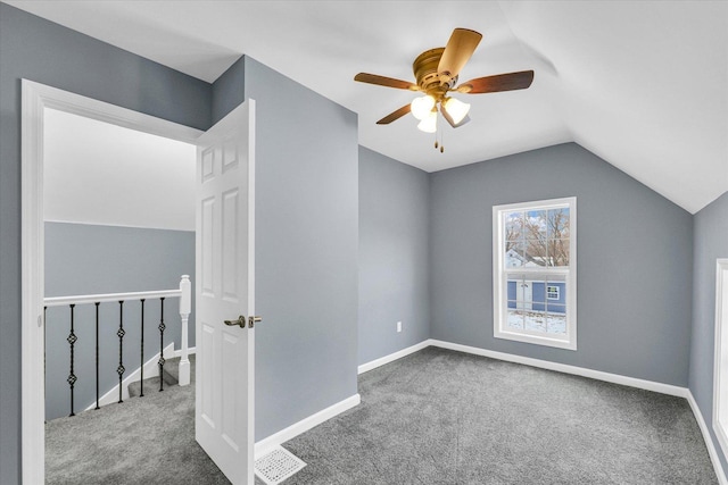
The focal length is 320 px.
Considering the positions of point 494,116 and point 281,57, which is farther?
point 494,116

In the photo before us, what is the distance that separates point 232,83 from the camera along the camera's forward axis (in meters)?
2.13

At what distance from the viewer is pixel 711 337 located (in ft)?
7.23

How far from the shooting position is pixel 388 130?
3189 mm

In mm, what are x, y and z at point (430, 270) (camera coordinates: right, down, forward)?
(954, 408, 4617)

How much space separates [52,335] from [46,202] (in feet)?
4.93

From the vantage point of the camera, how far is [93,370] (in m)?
3.91

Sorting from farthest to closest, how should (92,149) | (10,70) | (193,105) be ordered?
1. (92,149)
2. (193,105)
3. (10,70)

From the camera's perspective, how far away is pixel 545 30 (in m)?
1.53

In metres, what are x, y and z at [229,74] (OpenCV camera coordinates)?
(-0.90, -1.13, 2.16)

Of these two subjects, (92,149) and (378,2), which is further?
(92,149)

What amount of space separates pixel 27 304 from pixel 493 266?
408cm

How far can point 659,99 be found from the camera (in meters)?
1.43

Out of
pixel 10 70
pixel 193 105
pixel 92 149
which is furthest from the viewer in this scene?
pixel 92 149

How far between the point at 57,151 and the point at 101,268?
1692mm

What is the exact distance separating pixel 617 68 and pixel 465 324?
338 centimetres

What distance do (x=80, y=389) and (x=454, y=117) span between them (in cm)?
508

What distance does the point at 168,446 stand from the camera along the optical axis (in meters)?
2.15

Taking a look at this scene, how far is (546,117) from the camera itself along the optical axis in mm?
2881

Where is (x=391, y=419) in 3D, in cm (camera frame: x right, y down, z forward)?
(22, 139, 253)

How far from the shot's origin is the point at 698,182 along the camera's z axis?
204 centimetres

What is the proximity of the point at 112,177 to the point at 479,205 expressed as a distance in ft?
13.5
